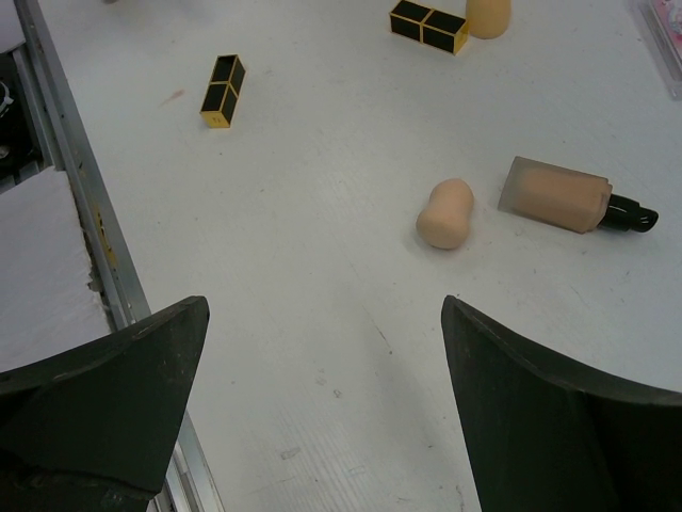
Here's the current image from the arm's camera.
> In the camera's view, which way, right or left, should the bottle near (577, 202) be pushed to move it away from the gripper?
right
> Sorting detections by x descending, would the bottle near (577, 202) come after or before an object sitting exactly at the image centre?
before
